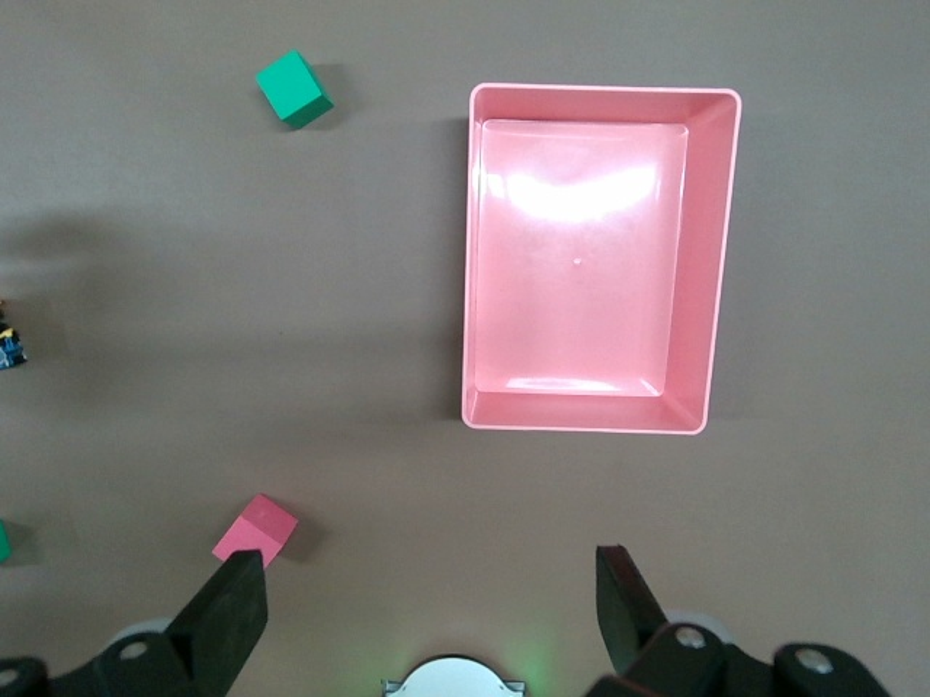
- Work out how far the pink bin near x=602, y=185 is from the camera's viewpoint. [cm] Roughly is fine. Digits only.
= 60
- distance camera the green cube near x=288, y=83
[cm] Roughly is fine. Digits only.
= 55
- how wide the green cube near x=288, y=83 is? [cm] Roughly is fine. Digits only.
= 5
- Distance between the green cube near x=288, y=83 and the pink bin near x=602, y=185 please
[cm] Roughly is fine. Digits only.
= 34
